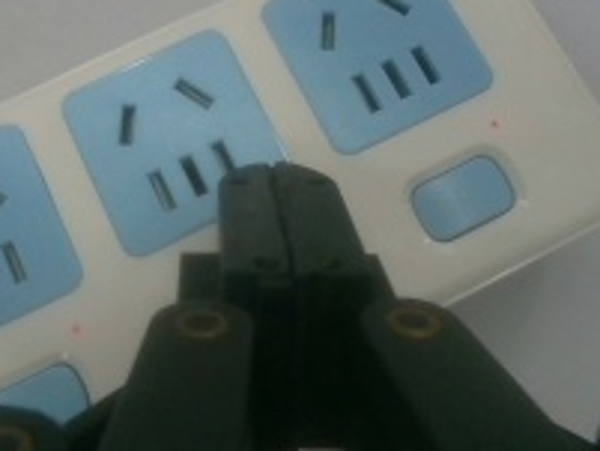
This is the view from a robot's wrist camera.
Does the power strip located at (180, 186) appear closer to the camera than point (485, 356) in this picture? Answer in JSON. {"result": false}
